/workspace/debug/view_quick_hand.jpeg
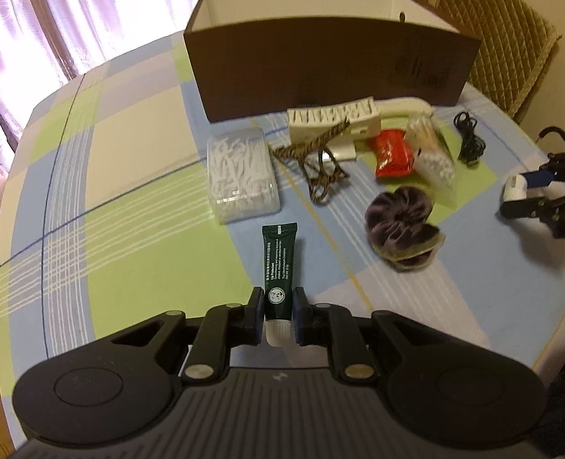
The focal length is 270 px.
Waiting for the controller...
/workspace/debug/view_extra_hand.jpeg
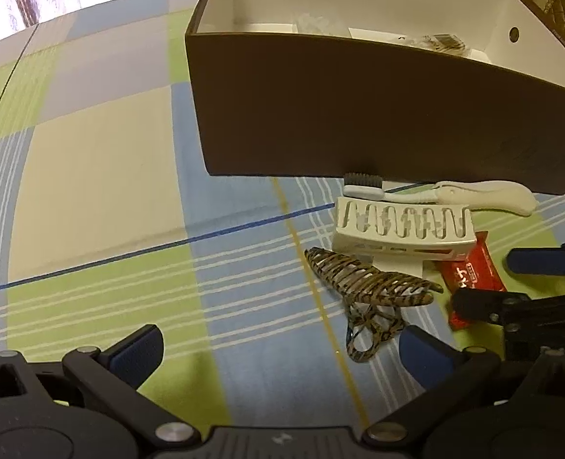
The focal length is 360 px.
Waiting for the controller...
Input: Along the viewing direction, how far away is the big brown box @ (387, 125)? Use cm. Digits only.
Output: 22.2
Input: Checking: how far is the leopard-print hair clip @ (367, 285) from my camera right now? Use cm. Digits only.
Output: 18.9
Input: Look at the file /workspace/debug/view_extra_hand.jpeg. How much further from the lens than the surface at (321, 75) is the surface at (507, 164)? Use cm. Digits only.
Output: 6.0
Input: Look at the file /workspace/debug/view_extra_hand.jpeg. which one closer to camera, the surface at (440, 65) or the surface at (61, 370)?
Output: surface at (61, 370)
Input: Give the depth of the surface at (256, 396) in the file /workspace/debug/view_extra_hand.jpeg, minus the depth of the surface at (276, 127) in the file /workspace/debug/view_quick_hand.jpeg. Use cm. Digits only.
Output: -9.9
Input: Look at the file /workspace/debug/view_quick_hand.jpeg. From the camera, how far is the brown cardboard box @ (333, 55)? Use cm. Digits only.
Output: 23.2
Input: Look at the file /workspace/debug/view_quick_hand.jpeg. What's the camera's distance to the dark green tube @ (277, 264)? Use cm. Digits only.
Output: 16.5
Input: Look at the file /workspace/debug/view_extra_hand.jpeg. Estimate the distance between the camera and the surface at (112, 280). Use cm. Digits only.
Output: 22.1
